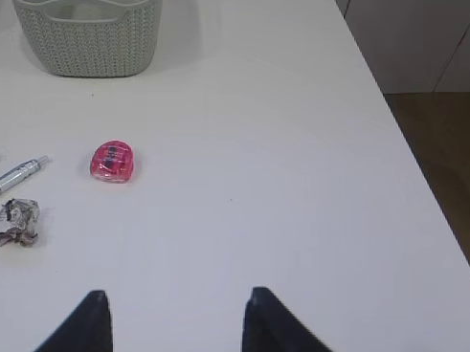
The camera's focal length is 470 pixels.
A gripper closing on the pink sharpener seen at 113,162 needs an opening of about 4 centimeters.
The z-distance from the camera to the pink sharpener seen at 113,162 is 43 centimeters.
